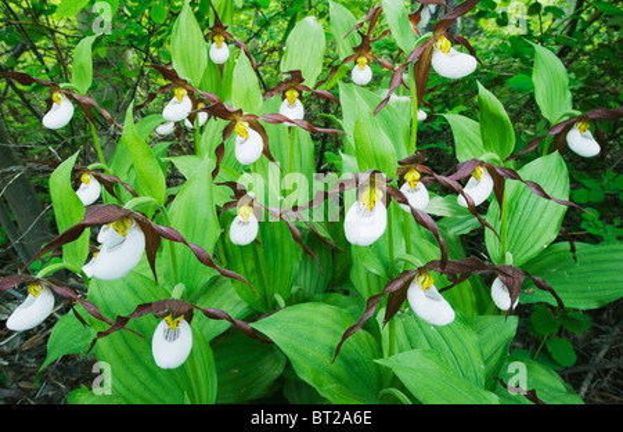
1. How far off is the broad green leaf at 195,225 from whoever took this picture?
About 24.4 cm from the camera.
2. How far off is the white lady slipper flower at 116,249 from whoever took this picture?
About 20.8 cm from the camera.
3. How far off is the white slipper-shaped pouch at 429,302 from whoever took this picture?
About 22.6 cm from the camera.
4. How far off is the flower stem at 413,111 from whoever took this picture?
About 27.5 cm from the camera.
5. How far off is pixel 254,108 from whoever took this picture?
About 31.6 cm from the camera.
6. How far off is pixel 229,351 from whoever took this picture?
About 29.2 cm from the camera.
